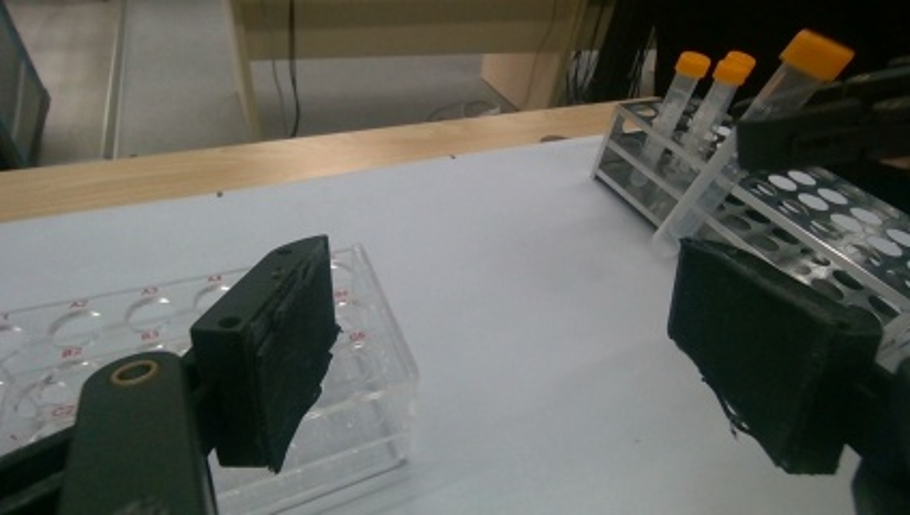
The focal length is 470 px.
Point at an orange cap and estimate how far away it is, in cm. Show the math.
Location: (814, 54)
Edge pixels: (793, 43), (841, 67)
Apparent size = √((841 − 793)² + (67 − 43)²) = 54 px
Physical size ≈ 1.9 cm
Depth = focal length × physical size / apparent size = 470 × 1.9 / 54 = 16.5 cm
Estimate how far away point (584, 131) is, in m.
0.549
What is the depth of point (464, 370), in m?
0.264
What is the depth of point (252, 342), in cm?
6.6
